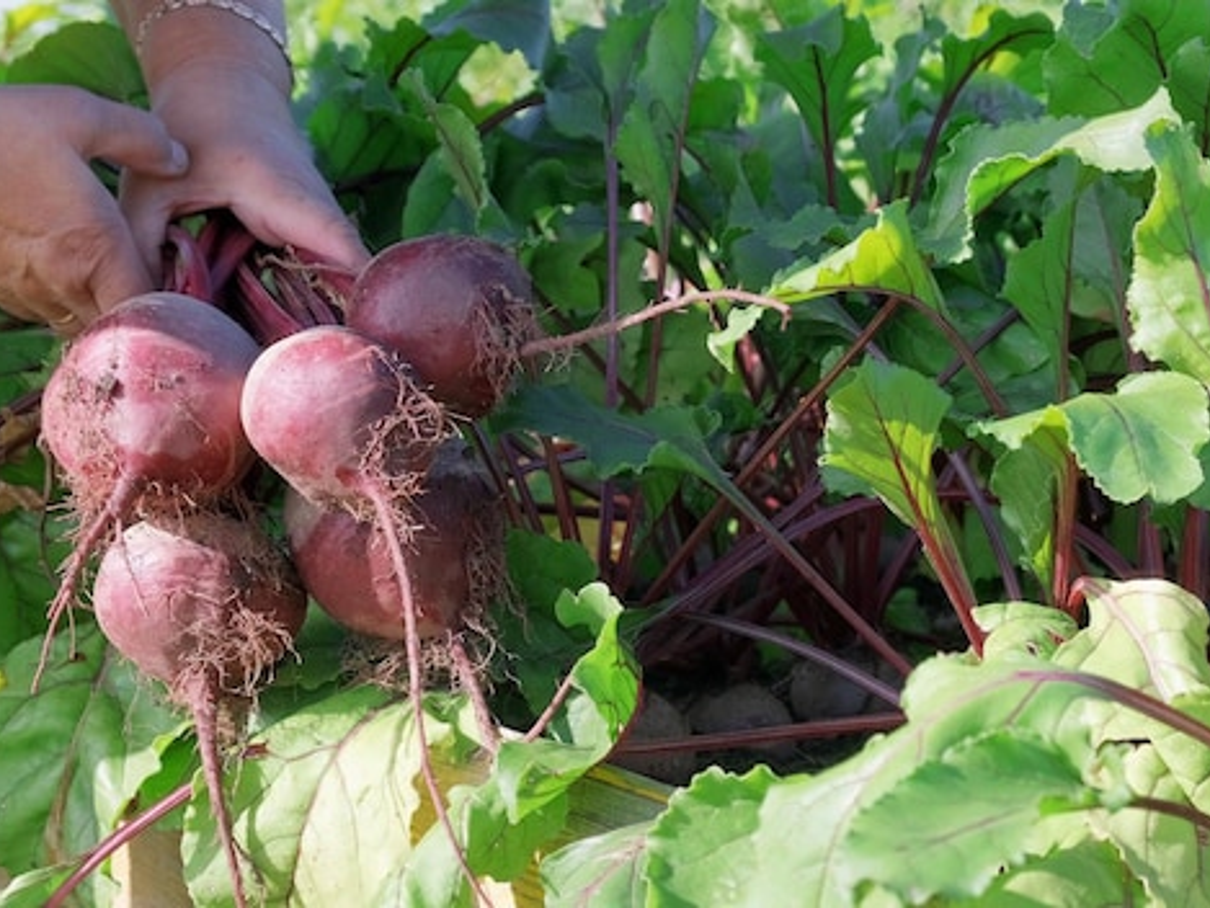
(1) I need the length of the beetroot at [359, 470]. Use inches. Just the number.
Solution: 8.1
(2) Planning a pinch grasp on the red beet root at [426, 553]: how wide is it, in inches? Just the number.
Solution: 3.1
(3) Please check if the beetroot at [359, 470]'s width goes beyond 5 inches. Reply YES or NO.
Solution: NO
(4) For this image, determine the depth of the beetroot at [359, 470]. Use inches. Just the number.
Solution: 39.2
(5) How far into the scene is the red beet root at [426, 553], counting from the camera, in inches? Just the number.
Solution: 40.5
